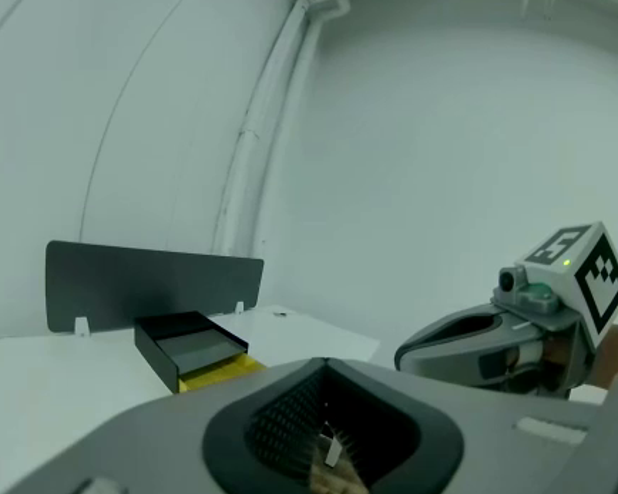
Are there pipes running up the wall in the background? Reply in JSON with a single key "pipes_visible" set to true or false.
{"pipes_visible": true}
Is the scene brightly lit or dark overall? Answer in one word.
Bright
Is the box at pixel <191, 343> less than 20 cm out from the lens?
No
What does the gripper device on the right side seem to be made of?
Its grey body seems to be made of plastic.
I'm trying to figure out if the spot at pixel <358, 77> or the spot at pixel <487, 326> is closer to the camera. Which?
spot at pixel <487, 326>
